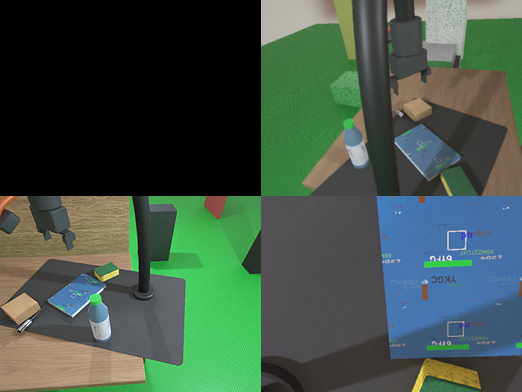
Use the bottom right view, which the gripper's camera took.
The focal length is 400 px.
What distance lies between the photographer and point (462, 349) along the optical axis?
0.398 meters

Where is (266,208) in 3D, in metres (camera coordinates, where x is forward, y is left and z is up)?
(0.363, 0.109, 0.075)

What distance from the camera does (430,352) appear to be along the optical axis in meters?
0.402

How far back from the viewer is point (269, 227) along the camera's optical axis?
37.0cm

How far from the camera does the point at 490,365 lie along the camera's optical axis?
1.391ft

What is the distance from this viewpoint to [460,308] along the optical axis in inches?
14.89

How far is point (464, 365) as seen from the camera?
16.77 inches

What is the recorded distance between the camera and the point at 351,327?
0.412 m

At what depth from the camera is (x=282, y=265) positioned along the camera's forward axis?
0.386 meters

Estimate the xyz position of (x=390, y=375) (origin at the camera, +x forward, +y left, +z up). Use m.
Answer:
(0.437, 0.002, -0.091)

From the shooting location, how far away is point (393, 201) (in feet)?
1.107
